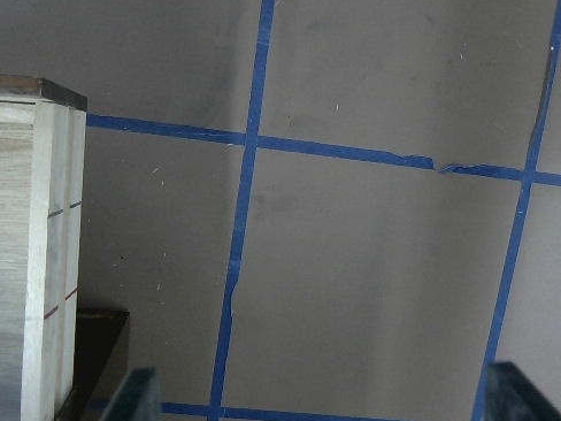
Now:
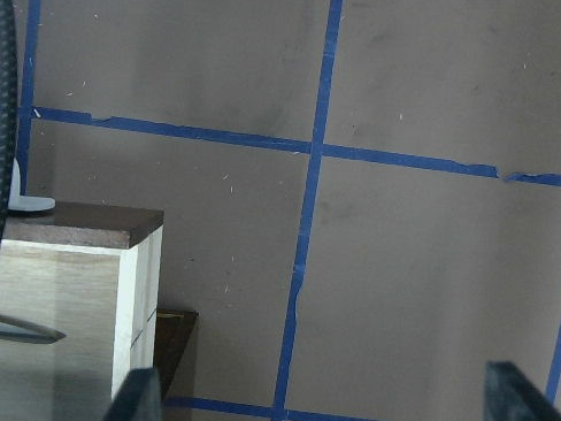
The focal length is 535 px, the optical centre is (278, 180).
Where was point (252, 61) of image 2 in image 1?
[182, 48]
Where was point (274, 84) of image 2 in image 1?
[205, 72]
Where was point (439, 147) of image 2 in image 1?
[376, 139]
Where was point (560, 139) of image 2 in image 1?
[495, 130]
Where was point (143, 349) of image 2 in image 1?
[59, 358]
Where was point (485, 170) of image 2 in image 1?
[421, 162]
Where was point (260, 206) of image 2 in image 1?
[193, 200]
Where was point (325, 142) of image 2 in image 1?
[260, 133]
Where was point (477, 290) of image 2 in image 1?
[414, 282]
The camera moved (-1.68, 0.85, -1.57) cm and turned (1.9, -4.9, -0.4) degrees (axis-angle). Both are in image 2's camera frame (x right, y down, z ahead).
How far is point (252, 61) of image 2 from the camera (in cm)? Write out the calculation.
In image 1: (182, 48)
Lens distortion: small
Corrected for the turn = (182, 48) rotated by (-1.9, 4.9, 0.4) degrees = (230, 68)
Disparity in x = 230 - 252 = -22 px
Pixels from centre = 230 - 278 = -48 px
Depth = (focal length * move right - pixels from centre * move ahead) / disparity = (535 * (-1.68) - (-48) * (-1.57)) / (-22) = (-898.8 - 75.36) / (-22) = -974.16 / (-22) = 44.3 cm
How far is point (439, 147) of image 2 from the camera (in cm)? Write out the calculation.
In image 1: (376, 139)
Lens distortion: small
Corrected for the turn = (376, 139) rotated by (-1.9, 4.9, 0.4) degrees = (424, 157)
Disparity in x = 424 - 439 = -15 px
Pixels from centre = 424 - 278 = 146 px
Depth = (focal length * move right - pixels from centre * move ahead) / disparity = (535 * (-1.68) - 146 * (-1.57)) / (-15) = (-898.8 - (-229.22)) / (-15) = -669.58 / (-15) = 44.6 cm
